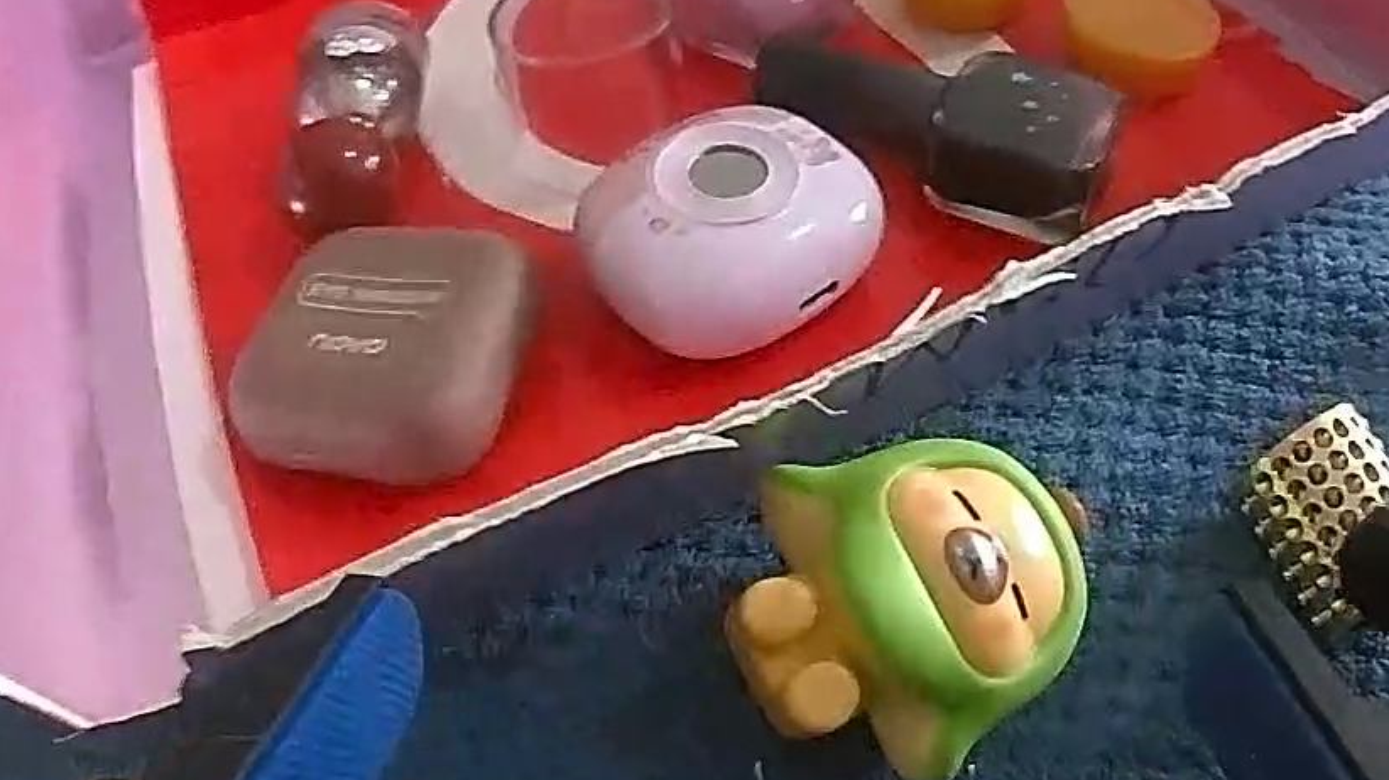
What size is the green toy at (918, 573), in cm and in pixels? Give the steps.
Physical span ≈ 4.0 cm
Edge pixels: (875, 734), (954, 441)
Span in the image = sqrt((954 - 875)^2 + (734 - 441)^2) = 303 px
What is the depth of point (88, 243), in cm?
20.2
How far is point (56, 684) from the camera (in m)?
0.12
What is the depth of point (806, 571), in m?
0.13
